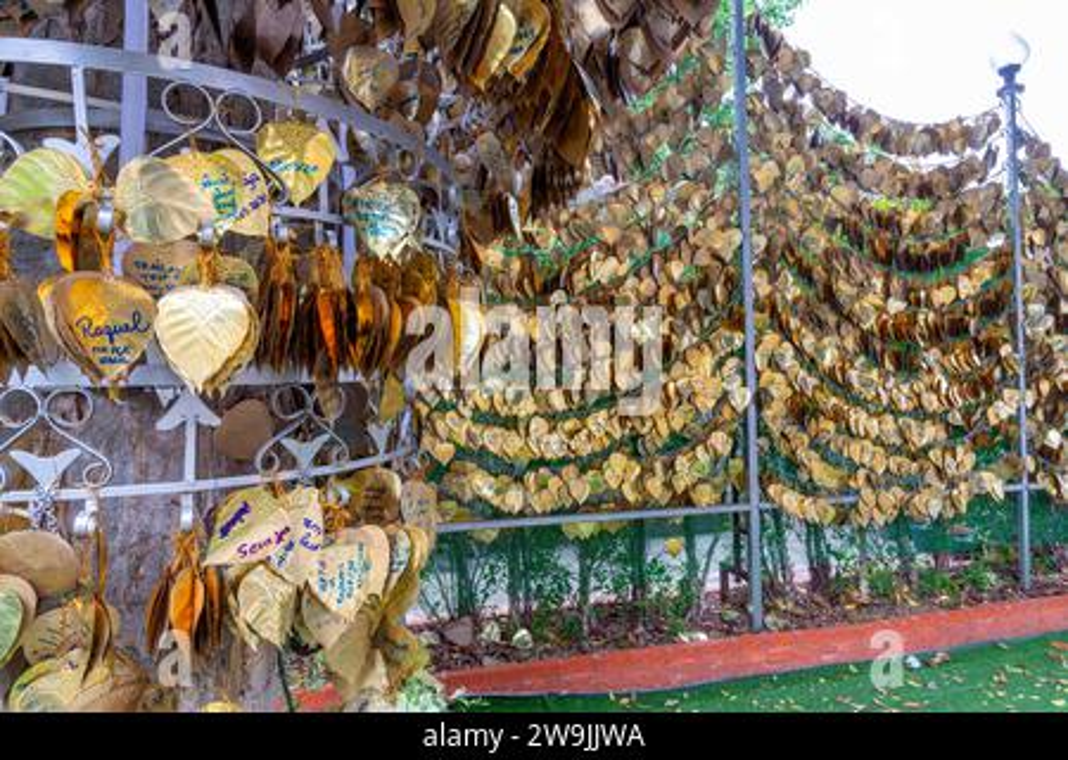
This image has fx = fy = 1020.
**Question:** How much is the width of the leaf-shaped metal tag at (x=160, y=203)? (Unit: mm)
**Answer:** 81

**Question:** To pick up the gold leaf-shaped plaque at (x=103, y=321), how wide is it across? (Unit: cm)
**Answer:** 8.1

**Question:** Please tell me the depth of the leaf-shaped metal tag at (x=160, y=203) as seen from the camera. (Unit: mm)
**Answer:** 838

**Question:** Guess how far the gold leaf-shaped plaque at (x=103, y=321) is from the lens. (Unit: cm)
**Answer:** 83.0

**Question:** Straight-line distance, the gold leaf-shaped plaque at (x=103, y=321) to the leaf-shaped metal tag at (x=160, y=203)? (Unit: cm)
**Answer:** 10.7

